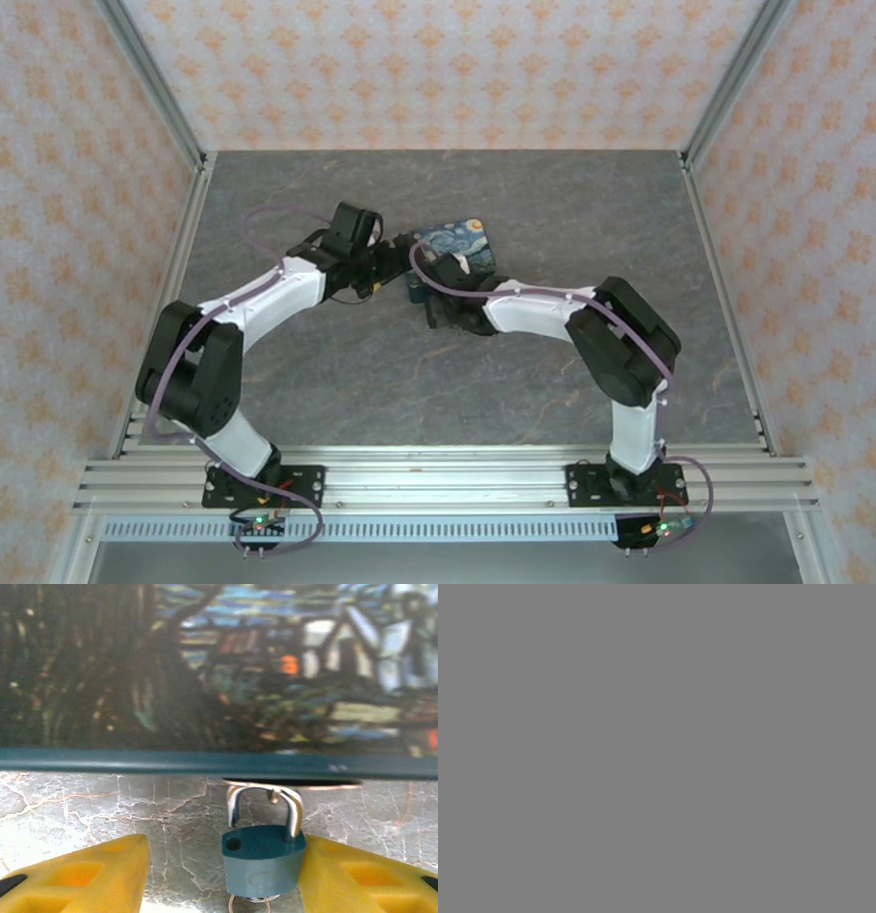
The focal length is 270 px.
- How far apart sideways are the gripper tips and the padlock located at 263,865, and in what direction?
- 12mm to the right, roughly.
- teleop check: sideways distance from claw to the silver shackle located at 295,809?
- Something like 21mm to the right.
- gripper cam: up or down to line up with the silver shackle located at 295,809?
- Up, as the camera sees it.
